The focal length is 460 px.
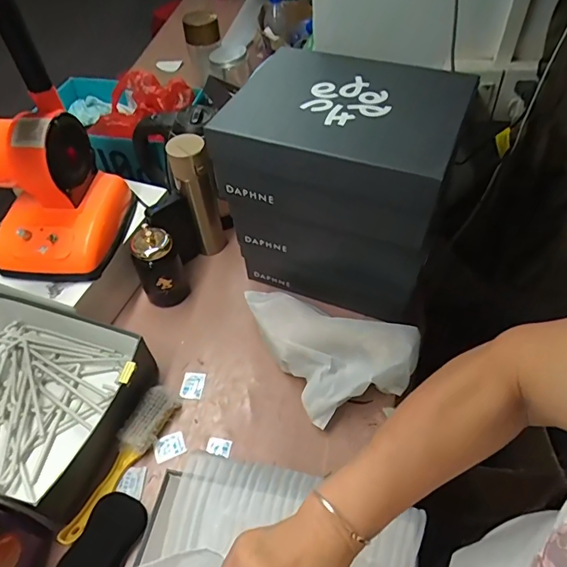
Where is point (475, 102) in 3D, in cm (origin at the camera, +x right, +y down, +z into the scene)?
(31.3, -29.5, 75.2)

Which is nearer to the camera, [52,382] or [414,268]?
[414,268]

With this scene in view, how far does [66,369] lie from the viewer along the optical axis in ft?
2.48

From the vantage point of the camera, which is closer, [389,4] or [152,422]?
[389,4]

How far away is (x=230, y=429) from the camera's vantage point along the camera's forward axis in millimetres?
702

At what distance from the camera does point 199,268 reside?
2.932 feet

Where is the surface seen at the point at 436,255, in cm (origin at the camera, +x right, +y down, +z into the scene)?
(30.6, -5.7, 92.3)

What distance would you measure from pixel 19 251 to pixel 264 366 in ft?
1.40

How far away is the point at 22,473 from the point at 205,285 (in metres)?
0.42

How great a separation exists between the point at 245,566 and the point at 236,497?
0.23m

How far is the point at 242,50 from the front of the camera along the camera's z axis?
3.376ft

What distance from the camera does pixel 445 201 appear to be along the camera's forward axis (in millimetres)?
850

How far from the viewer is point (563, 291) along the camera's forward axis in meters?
0.89

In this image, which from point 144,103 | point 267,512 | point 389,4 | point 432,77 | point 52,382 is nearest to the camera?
point 267,512

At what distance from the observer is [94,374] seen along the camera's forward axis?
75.2cm

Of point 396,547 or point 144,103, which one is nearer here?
point 396,547

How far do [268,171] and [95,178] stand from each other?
0.36 m

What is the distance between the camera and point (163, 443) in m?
0.69

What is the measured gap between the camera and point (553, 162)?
872 millimetres

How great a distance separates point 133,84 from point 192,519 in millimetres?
823

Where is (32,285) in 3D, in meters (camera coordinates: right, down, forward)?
(-0.406, 0.003, 0.747)

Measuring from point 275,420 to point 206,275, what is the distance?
13.01 inches

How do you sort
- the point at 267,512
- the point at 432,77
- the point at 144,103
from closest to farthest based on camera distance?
1. the point at 267,512
2. the point at 432,77
3. the point at 144,103
